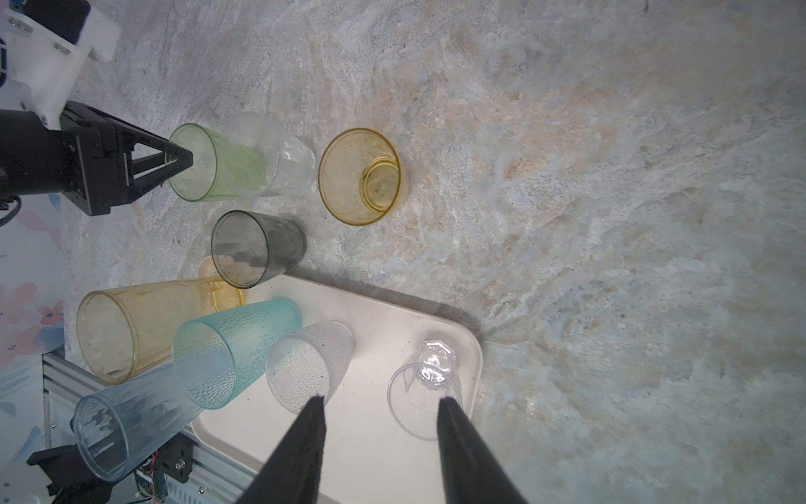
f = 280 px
Q: To centre the tall amber tumbler located at <130, 321> by extending the frame, which side should I extend, left or right?
A: Left.
Q: If the tall amber tumbler located at <130, 321> were pushed to the left in the image, would it end up nearer the photo's centre?
A: No.
